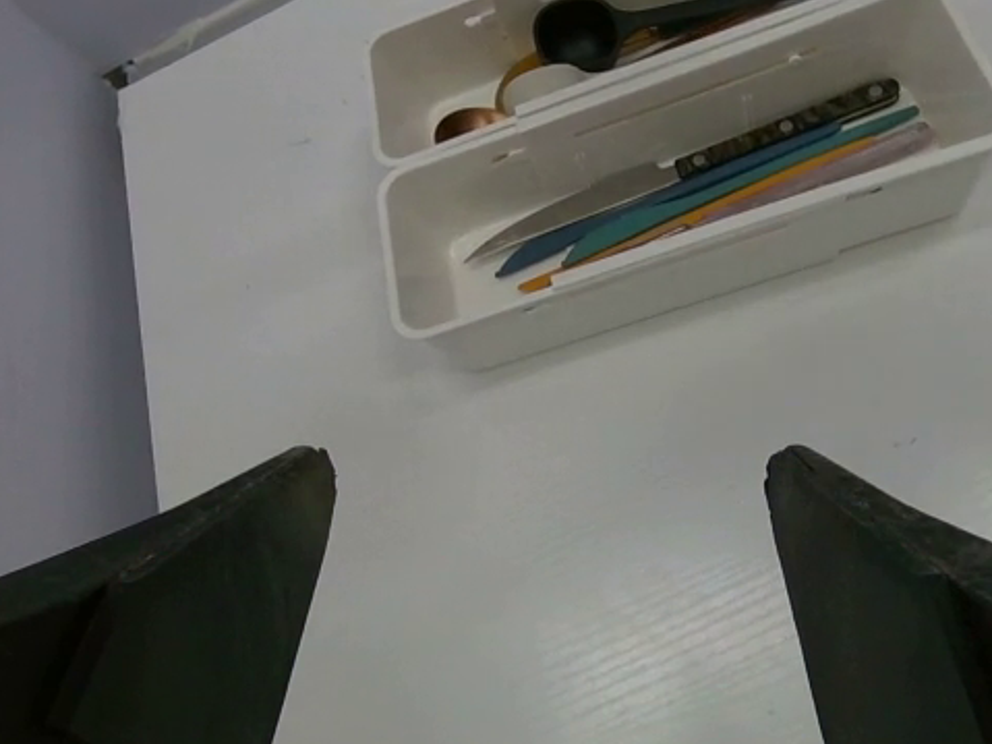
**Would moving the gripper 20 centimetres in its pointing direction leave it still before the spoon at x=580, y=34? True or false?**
True

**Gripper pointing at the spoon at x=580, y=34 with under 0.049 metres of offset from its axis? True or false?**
False

